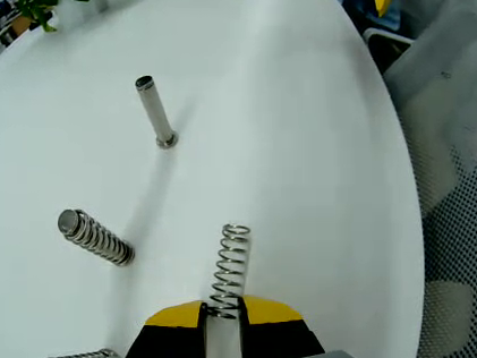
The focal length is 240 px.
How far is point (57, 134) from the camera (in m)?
0.208
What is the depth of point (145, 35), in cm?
28.8
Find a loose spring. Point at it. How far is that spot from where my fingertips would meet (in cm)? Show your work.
Where the fingertips would meet: pixel (224, 302), depth ≈ 11.6 cm
Loose spring: pixel (231, 269), depth ≈ 13.3 cm
Ahead = object depth − fingertip depth = 13.3 − 11.6 = 1.7 cm
Right of the fingertips ≈ 0.5 cm
Down from the fingertips ≈ -1.3 cm
Straight-line distance = √(ahead² + right² + down²) = √(1.7² + 0.5² + (-1.3)²) = 2.2 cm
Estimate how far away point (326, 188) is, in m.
0.150
